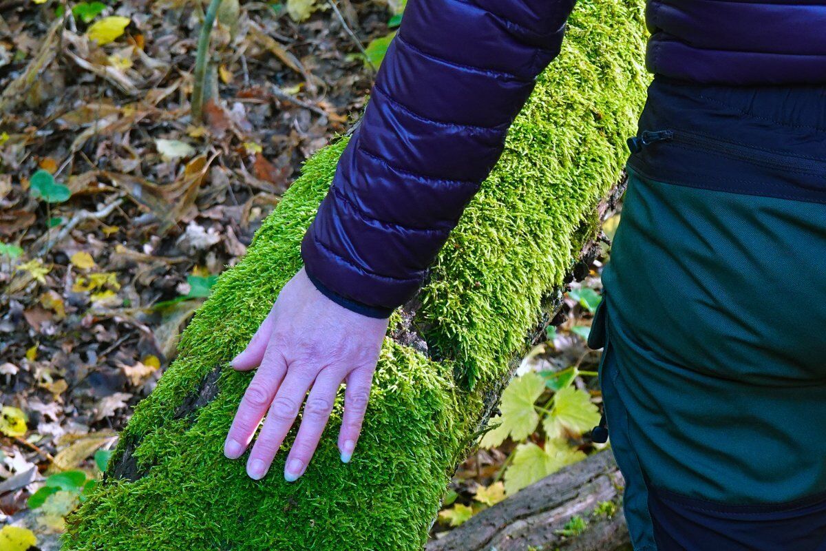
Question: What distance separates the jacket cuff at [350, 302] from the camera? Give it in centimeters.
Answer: about 89.9 centimeters

